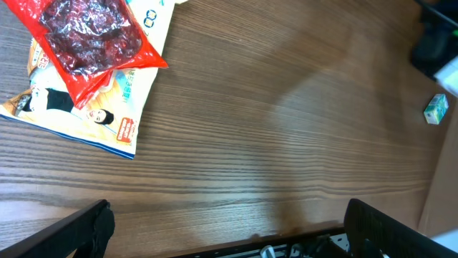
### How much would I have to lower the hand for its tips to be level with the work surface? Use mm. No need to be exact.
251

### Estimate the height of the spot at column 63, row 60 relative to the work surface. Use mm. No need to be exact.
56

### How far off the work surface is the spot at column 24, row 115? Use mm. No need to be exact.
39

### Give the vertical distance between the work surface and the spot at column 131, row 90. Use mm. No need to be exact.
39

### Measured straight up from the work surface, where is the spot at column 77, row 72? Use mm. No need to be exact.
58

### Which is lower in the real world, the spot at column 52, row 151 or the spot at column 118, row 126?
spot at column 52, row 151

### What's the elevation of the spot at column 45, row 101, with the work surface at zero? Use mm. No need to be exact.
46

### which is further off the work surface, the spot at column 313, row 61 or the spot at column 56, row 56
spot at column 56, row 56

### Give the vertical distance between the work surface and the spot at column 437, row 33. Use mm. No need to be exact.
139

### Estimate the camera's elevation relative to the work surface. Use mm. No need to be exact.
328

